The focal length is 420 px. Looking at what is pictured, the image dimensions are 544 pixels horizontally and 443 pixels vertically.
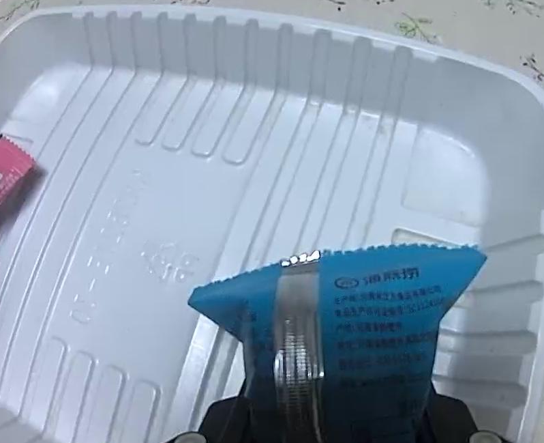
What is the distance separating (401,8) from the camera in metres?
0.195

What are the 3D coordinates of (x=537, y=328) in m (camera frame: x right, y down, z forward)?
(0.072, 0.028, 0.094)

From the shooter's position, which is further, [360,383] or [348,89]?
[348,89]

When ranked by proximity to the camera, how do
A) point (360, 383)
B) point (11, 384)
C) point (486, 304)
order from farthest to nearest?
1. point (11, 384)
2. point (486, 304)
3. point (360, 383)

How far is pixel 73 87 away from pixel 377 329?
0.200 metres

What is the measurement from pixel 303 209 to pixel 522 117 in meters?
0.088

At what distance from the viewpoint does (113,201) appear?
0.545ft

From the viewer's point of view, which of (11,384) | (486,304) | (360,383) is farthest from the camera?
(11,384)

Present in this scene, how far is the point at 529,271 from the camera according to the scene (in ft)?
0.349

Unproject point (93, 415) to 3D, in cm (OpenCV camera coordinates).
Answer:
(-6.8, 6.8, 13.3)

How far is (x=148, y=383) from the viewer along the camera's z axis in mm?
135

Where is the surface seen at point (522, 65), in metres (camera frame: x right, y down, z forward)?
(0.121, -0.082, 0.172)

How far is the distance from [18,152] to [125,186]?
58 millimetres

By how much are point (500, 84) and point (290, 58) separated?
0.082m

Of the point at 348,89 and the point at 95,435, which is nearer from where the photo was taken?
the point at 95,435

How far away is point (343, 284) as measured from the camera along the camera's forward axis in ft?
0.270

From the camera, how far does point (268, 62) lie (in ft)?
0.541

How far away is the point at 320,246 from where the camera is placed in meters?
0.145

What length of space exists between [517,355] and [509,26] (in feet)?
0.592

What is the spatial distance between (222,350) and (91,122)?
0.413 ft

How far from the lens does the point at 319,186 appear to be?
15.5 cm

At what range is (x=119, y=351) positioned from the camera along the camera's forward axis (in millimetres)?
141

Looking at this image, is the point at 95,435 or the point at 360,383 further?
the point at 95,435
